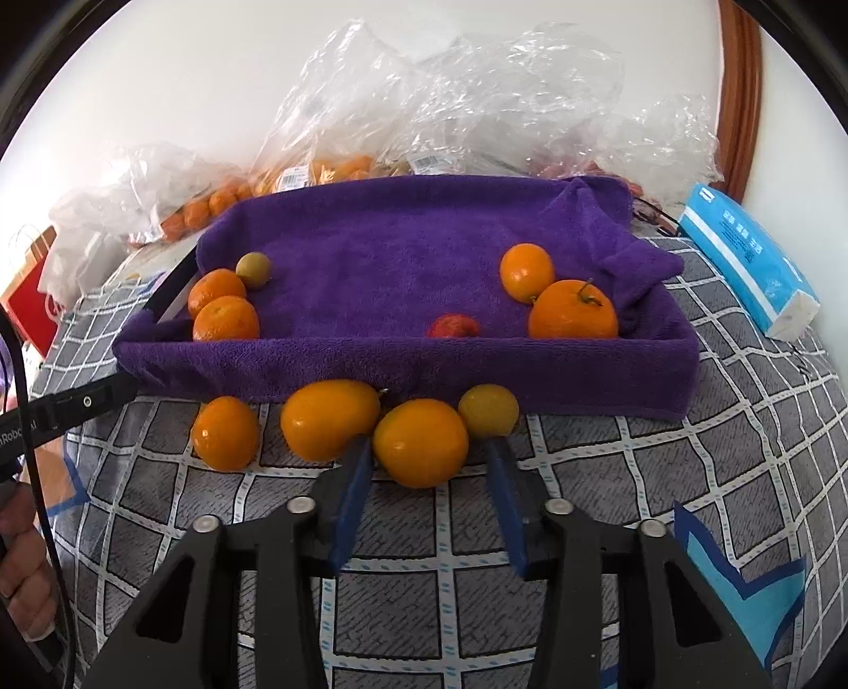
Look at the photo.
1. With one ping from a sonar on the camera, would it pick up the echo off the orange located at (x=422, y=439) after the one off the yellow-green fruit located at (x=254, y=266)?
no
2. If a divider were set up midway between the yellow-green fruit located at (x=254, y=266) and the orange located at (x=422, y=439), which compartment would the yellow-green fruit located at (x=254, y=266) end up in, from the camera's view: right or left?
left
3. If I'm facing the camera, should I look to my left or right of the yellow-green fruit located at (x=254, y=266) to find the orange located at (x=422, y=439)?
left
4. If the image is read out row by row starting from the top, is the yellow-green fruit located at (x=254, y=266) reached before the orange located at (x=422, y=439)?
yes
